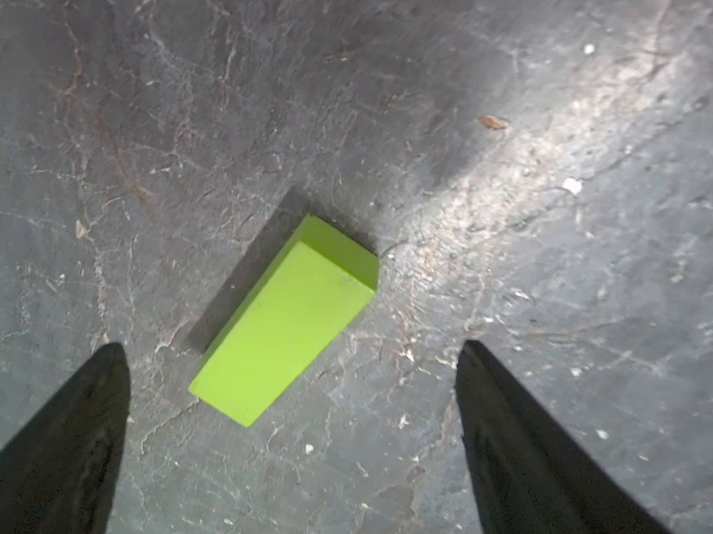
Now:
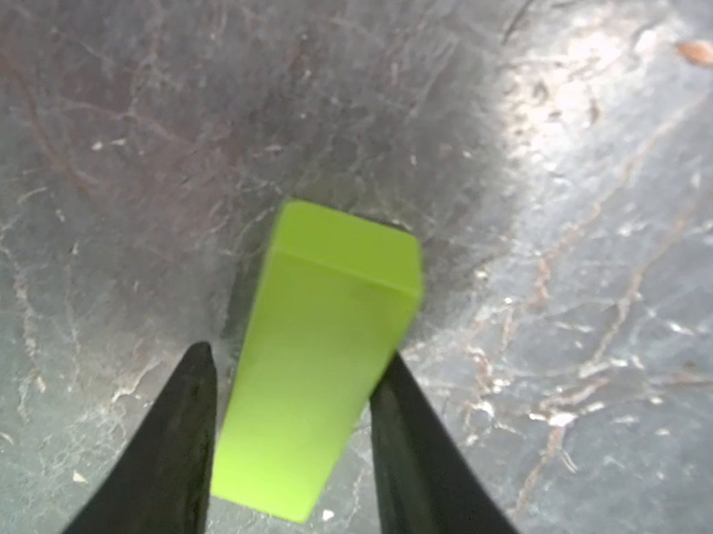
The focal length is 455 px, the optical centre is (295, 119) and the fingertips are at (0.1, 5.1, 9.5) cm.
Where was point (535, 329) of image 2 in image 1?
[430, 295]
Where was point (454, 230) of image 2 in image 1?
[370, 226]
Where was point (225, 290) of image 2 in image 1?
[231, 267]
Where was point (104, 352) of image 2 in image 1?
[151, 313]
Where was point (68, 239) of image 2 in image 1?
[132, 231]
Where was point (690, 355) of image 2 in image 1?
[531, 313]
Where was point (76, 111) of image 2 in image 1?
[141, 150]
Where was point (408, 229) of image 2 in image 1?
[343, 226]
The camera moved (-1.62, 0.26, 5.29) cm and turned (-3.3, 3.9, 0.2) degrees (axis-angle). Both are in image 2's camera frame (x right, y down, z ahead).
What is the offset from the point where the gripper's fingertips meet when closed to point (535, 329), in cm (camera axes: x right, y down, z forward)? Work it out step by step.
Same point in image 1: (430, 295)
Lens distortion: small
Without the rotation = (430, 295) rotated by (3.3, -3.9, -0.2) degrees = (395, 262)
Shift in x = 395 - 535 = -140 px
Pixels from centre = 395 - 295 = 100 px
Depth = (focal length * move right - pixels from centre * move ahead) / shift = (455 * (-1.62) - 100 * 5.29) / (-140) = (-737.1 - 529) / (-140) = -1266.1 / (-140) = 9.0 cm
Right of the camera ≈ 4.8 cm
Down from the camera ≈ 3.9 cm
Offset = (right, down, depth) - fingertips = (4.8, 3.9, 9.0) - (0.1, 5.1, 9.5) = (4.7, -1.2, -0.5) cm
If I closed now, would that point be between the fingertips? maybe
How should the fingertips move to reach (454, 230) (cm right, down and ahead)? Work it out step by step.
Same point in image 1: (370, 226)
Lens distortion: small
Without the rotation = (370, 226) rotated by (3.3, -3.9, -0.2) degrees = (338, 198)
Shift in x = 338 - 454 = -116 px
Pixels from centre = 338 - 295 = 43 px
Depth = (focal length * move right - pixels from centre * move ahead) / shift = (455 * (-1.62) - 43 * 5.29) / (-116) = (-737.1 - 227.47) / (-116) = -964.57 / (-116) = 8.3 cm
Right of the camera = (x - centre x) * depth / focal length = (454 - 295) * 8.3 / 455 = 2.9 cm
Down from the camera = (y - centre y) * depth / focal length = (230 - 119) * 8.3 / 455 = 2.0 cm
Offset = (right, down, depth) - fingertips = (2.9, 2.0, 8.3) - (0.1, 5.1, 9.5) = (2.8, -3.1, -1.2) cm
If I closed now, would that point be between the fingertips? no
